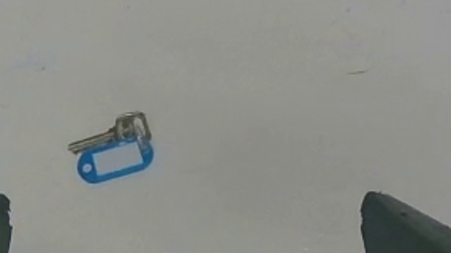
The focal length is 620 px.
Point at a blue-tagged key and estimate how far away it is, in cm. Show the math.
Pixel: (116, 152)
Edges: (78, 163), (150, 136)
Size in pixels = sqrt((150 - 78)^2 + (163 - 136)^2) = 77 px
Actual size: about 4.9 cm
Depth = focal length * actual size / size in pixels = 620 * 4.9 / 77 = 39.5 cm
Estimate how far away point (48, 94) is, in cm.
40.8
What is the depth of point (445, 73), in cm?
40.0
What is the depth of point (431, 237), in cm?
11.1
